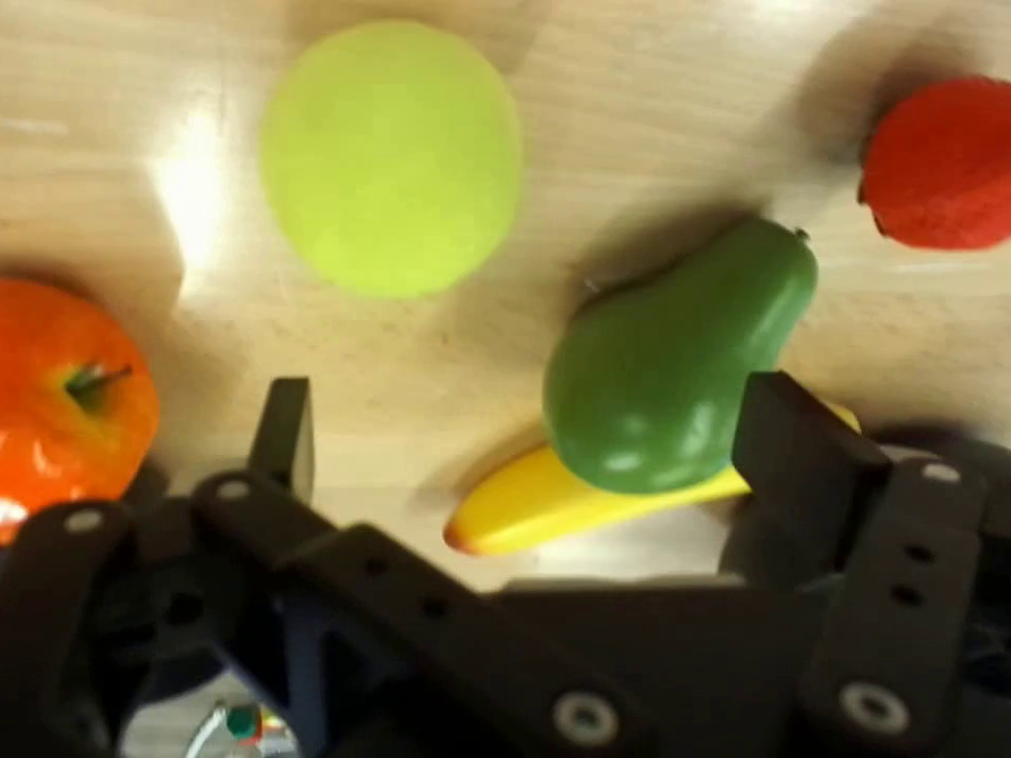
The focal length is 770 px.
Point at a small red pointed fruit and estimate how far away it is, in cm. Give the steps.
Location: (965, 167)
Endpoints: (969, 76), (969, 250)
Span in pixels = 250 - 76 = 174 px
Real span: about 4.2 cm
Distance = focal length * real span / span in pixels = 770 * 4.2 / 174 = 18.6 cm
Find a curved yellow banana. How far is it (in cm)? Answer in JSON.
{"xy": [575, 513], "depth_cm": 29.1}
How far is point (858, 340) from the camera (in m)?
0.278
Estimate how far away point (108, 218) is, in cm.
21.2
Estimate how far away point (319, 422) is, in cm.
28.2
